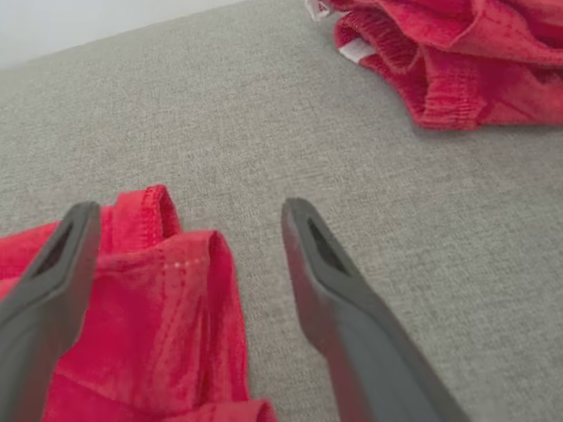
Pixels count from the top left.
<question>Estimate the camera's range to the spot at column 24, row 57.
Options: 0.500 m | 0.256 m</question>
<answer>0.500 m</answer>
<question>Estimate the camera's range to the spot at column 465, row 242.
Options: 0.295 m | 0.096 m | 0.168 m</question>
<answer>0.168 m</answer>
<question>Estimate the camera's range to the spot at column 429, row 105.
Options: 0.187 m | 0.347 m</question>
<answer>0.187 m</answer>
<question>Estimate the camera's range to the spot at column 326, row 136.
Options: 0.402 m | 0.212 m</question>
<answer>0.212 m</answer>
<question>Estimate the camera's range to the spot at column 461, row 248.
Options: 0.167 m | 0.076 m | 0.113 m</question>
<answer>0.167 m</answer>
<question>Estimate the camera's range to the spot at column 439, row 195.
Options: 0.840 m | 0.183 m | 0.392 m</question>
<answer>0.183 m</answer>
